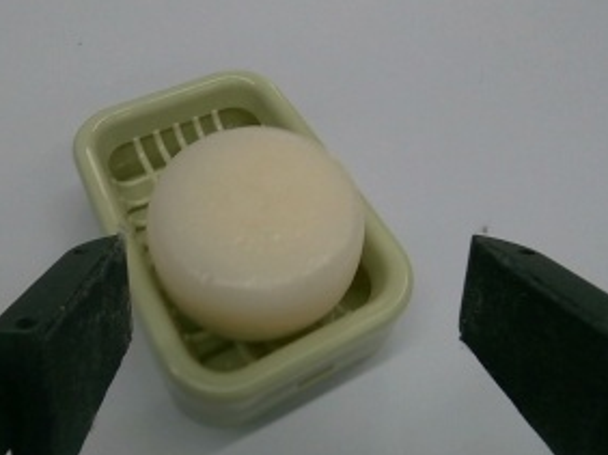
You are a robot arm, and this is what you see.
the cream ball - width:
65 mm
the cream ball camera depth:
139 mm
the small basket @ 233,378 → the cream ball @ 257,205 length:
50 mm
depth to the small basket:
129 mm
